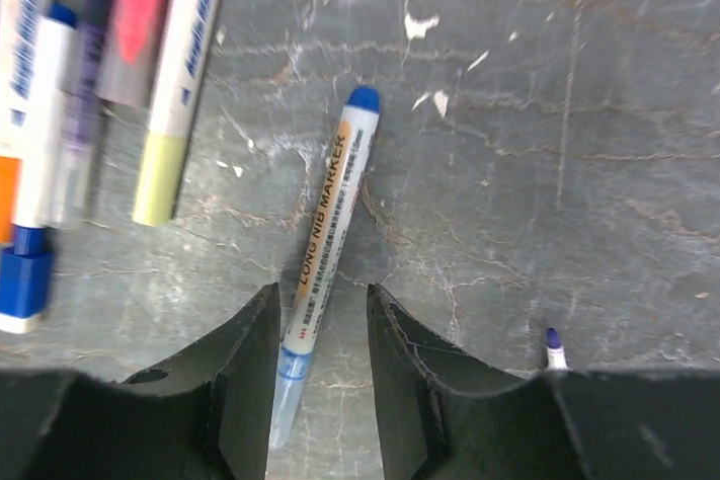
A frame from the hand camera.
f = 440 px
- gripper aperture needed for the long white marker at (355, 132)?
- 1.2 cm.
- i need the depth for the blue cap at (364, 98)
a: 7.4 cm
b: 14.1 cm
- b
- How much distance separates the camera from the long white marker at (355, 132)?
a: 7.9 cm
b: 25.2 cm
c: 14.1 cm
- c
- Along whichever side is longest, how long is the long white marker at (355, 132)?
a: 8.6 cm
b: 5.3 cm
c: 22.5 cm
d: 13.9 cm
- d
